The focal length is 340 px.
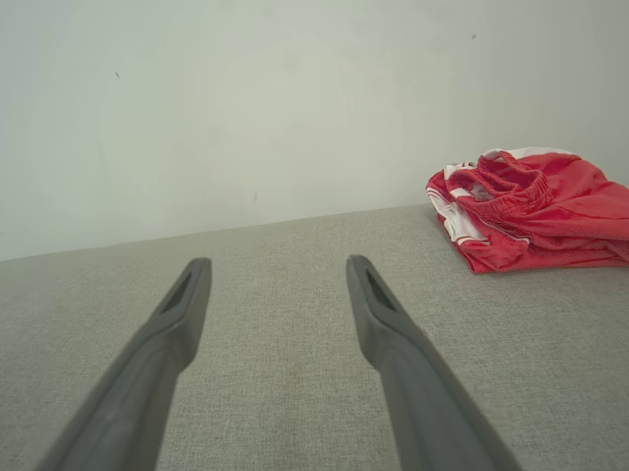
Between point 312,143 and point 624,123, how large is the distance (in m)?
0.53

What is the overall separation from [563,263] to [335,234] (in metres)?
0.23

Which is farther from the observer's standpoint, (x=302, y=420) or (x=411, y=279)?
(x=411, y=279)

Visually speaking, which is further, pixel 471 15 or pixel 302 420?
pixel 471 15

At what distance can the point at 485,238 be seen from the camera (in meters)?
0.33

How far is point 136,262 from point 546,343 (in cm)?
43.4

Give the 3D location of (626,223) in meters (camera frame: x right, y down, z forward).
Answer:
(0.255, -0.010, 0.286)

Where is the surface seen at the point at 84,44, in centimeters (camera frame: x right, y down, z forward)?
(-38.0, -31.8, 54.2)

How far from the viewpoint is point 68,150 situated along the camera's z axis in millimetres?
608

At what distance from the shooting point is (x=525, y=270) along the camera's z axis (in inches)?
12.16

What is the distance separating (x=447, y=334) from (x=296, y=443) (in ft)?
0.44

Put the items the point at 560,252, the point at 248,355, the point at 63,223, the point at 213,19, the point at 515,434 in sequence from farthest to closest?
the point at 63,223 → the point at 213,19 → the point at 560,252 → the point at 248,355 → the point at 515,434

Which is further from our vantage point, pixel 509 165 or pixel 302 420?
pixel 509 165

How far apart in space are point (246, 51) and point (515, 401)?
0.57m

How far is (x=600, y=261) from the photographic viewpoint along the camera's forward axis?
0.30 meters

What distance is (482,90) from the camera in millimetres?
576

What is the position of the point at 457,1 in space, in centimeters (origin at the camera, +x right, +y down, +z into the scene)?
(21.0, -34.7, 52.6)

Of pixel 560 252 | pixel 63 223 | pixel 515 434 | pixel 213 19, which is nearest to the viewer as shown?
pixel 515 434

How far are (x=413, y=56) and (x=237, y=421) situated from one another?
22.39 inches

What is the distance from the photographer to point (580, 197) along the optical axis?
0.32m

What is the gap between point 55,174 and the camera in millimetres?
625

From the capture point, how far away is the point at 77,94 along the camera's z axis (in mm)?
571

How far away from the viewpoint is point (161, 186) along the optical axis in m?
0.64
